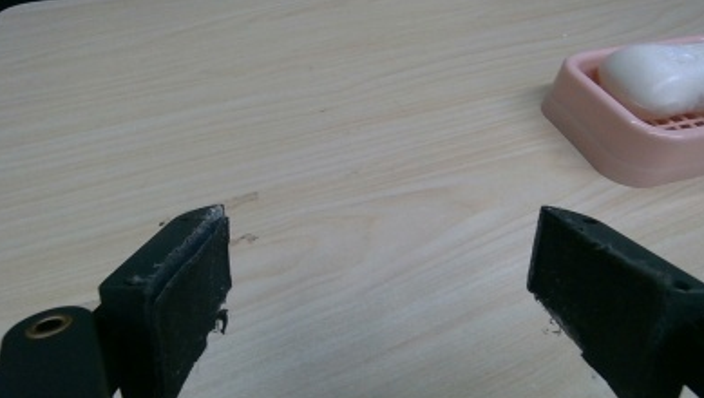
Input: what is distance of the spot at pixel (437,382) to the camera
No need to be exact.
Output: Looks like 15 cm.
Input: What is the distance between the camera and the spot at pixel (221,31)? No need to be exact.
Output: Somewhere near 33 cm.
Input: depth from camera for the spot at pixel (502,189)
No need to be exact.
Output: The depth is 22 cm.
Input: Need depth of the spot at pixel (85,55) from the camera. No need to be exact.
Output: Roughly 30 cm.
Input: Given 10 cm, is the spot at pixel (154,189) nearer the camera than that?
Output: No
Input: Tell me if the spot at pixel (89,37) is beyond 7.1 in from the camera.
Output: Yes
